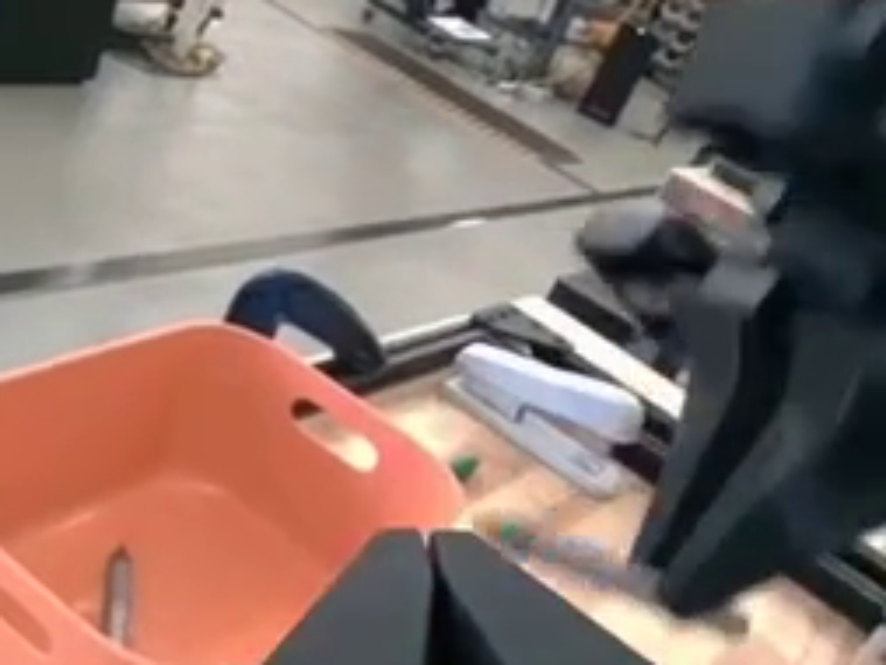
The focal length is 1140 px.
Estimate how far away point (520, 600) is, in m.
0.086
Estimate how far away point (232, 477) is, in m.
0.525
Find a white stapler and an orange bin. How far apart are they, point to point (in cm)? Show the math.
White stapler: pixel (555, 411), depth ~ 69.5 cm
Orange bin: pixel (134, 449), depth ~ 49.6 cm
Difference in the image plane ~ 22.1 cm
Depth difference = 69.5 - 49.6 = 19.9 cm
Straight-line distance = sqrt(difference in the image plane**2 + depth difference**2) = sqrt(22.1**2 + 19.9**2) = 29.7 cm
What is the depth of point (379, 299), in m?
3.165
